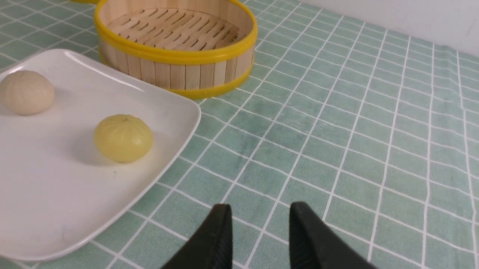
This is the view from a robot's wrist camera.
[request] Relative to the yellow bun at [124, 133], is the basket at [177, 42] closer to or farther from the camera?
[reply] Farther.
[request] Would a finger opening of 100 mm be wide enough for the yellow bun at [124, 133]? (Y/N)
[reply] Y.
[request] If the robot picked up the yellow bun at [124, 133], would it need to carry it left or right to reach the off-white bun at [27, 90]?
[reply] Left.
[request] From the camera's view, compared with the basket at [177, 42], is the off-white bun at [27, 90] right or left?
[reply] Left.
